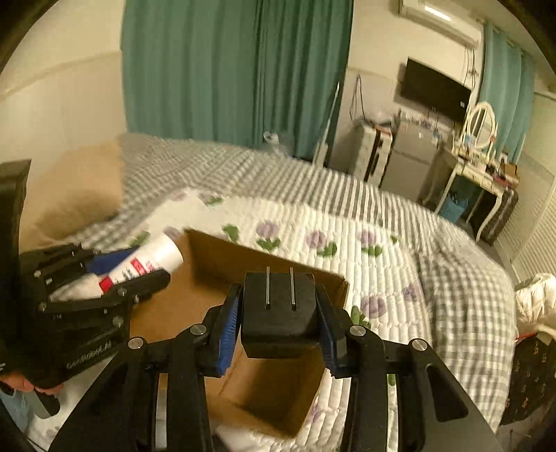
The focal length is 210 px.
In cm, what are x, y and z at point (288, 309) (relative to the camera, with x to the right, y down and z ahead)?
(0.5, 3.4, 9.2)

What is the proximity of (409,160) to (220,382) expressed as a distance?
6.533ft

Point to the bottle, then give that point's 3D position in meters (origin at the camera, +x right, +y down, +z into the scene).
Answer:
(146,261), at (-0.103, 0.022, 0.144)

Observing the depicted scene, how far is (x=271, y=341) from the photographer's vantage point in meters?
0.09

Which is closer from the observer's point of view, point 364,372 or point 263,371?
point 364,372

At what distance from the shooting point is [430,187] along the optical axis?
5.841ft

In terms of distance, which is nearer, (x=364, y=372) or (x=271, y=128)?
(x=364, y=372)

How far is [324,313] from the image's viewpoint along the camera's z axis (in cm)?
8.7

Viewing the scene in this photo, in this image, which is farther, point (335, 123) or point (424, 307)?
point (335, 123)

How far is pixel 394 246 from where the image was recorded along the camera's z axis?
396mm

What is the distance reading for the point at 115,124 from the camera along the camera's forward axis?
682 millimetres

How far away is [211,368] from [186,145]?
76.7 centimetres

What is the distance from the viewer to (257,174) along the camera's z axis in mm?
555

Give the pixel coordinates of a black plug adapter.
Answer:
(280, 313)

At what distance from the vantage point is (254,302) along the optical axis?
9.4 cm

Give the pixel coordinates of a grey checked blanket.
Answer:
[469,296]

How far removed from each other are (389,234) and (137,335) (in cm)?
49.4

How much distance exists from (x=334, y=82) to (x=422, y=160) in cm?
114.8

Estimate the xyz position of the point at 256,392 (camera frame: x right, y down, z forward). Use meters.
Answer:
(-0.028, 0.209, 0.224)

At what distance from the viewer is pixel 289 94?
1.92m
